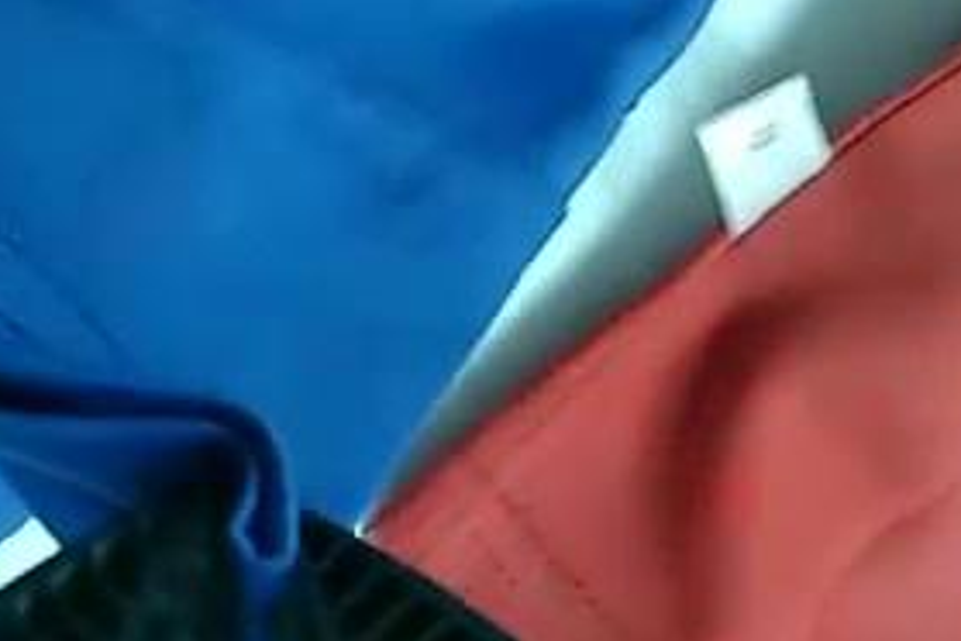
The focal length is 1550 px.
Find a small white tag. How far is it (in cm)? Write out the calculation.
Pixel: (762, 146)
Edge pixels: (713, 181), (821, 127)
Size in pixels = sqrt((821 - 713)^2 + (181 - 127)^2) = 121 px
Real size: about 1.5 cm
Depth = focal length * real size / size in pixels = 1550 * 1.5 / 121 = 19.2 cm
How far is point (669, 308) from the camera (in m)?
0.205
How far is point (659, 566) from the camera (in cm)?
20.5
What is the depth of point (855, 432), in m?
0.201
